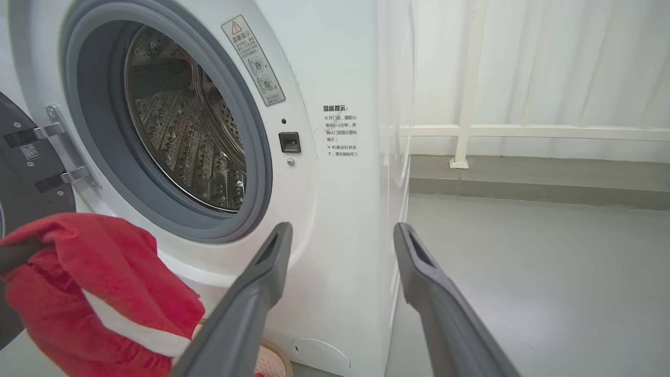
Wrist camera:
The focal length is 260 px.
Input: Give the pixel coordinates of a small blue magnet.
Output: not in the image
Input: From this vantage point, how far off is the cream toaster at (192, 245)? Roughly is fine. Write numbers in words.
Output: not in frame
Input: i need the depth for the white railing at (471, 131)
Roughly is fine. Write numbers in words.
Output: ninety-five centimetres
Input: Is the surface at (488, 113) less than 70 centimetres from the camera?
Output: no
